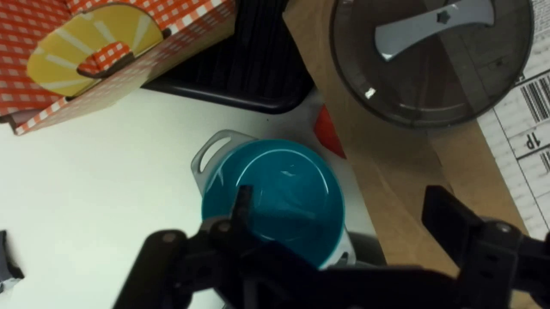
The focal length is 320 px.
### depth check: the desk @ 107,180 vs the box @ 386,188, which is farther
Return JSON.
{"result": "desk"}

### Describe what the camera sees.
A teal-lined pot with grey handles sits on a white surface, with black gripper fingers in front of it. A transparent lid with a grey handle rests on brown cardboard to the right, near a printed label with a barcode. A red-and-white checkered box with a yellow design is at the upper left, next to a black object.

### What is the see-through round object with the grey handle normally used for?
It is a lid, used to cover a pot or pan while cooking.

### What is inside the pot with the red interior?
The pot's interior is teal, not red, and it looks empty.

### Between the point at 246,37 and the point at 335,205, which is nearer the lens? Return JSON.
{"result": "point at 335,205"}

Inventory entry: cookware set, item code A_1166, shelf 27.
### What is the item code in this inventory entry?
A_1166

